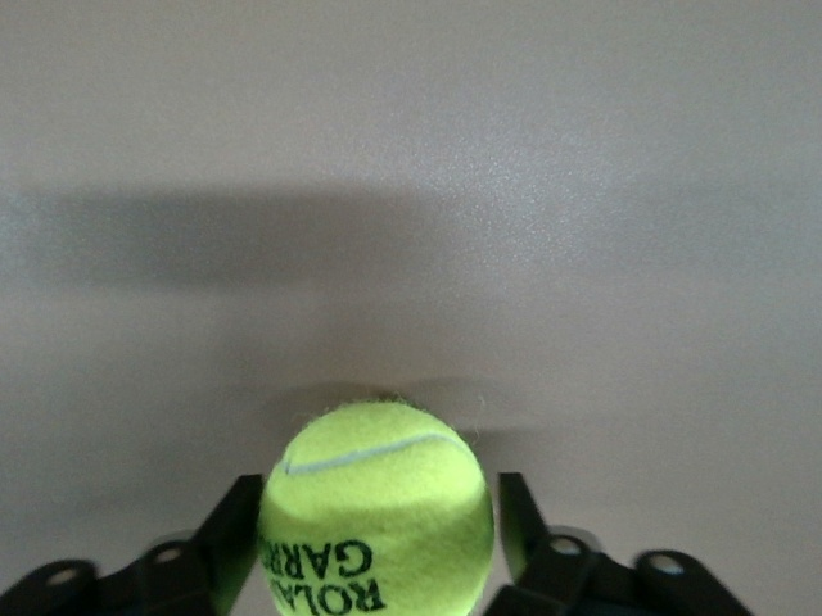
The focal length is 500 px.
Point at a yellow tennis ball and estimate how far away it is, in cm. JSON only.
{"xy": [378, 519], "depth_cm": 11.5}
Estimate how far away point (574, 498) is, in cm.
18.0
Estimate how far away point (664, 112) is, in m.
0.159
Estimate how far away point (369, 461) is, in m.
0.124
